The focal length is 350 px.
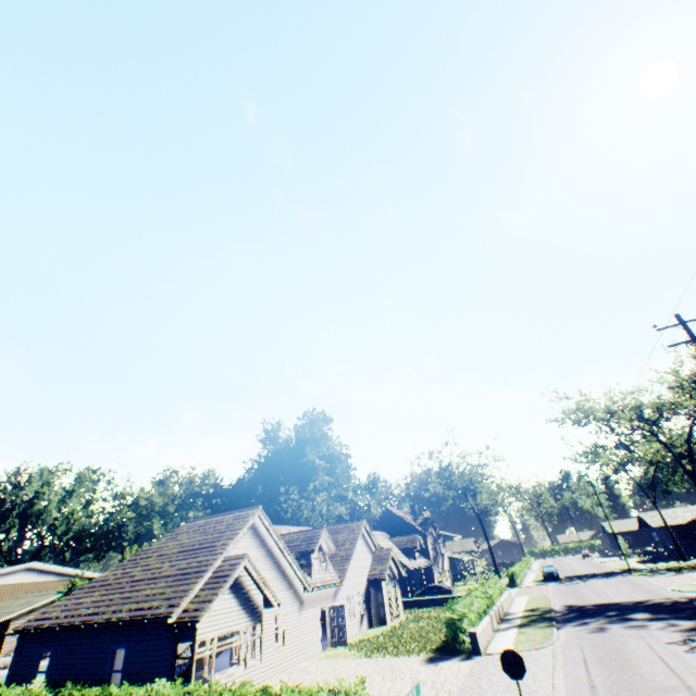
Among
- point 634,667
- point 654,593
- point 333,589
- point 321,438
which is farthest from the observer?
point 321,438

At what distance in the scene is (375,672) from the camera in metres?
16.3

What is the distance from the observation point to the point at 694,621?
18031 mm

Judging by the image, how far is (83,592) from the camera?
720 inches

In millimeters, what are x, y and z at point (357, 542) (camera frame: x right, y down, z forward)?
(779, 16351, 29312)

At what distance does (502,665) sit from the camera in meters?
7.68

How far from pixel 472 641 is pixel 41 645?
20.6 meters

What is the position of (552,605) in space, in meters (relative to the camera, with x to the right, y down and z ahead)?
(16.30, 20.45, 27.67)

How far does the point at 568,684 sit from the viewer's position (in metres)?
12.2

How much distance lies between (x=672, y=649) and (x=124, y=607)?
2339 cm

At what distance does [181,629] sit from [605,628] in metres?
21.8

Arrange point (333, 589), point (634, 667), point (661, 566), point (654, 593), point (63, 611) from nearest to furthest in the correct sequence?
point (634, 667) → point (63, 611) → point (333, 589) → point (654, 593) → point (661, 566)

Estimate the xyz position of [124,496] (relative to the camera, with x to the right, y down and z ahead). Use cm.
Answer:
(-3795, 2521, 5909)

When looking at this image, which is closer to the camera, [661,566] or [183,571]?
[183,571]

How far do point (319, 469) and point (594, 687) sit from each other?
61431mm

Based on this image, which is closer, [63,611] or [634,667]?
[634,667]

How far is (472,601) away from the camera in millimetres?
21625

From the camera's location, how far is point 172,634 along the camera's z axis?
14062 mm

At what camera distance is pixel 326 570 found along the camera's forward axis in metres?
25.3

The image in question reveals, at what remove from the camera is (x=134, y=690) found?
1084 centimetres

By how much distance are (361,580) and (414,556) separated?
1719 centimetres

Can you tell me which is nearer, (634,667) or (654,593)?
(634,667)

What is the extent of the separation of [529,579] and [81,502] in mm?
82576
